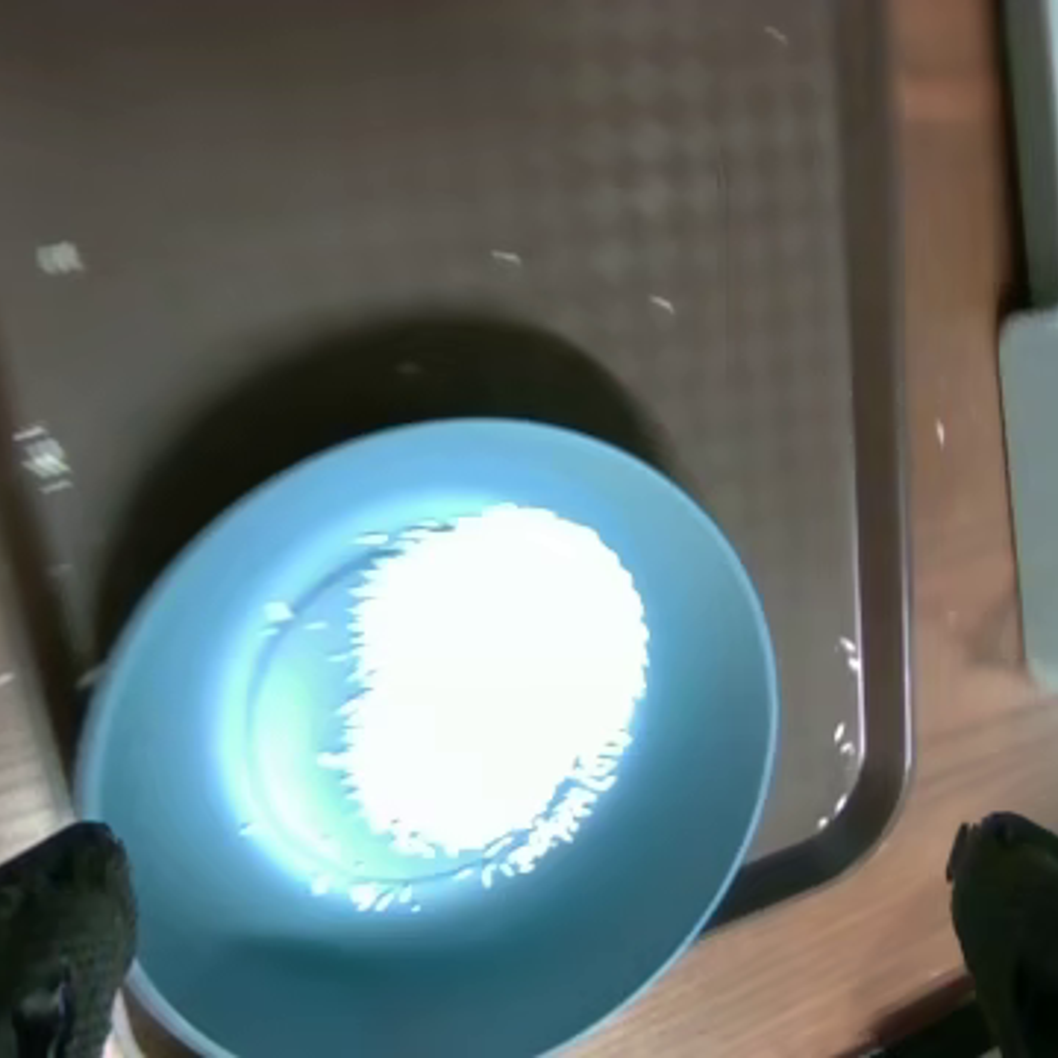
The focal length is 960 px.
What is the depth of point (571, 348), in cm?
30.9
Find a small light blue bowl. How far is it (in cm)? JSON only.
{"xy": [330, 944], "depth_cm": 30.2}
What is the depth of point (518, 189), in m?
0.293
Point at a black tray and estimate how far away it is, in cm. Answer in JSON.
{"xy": [330, 218], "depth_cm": 27.4}
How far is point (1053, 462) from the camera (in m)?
0.371
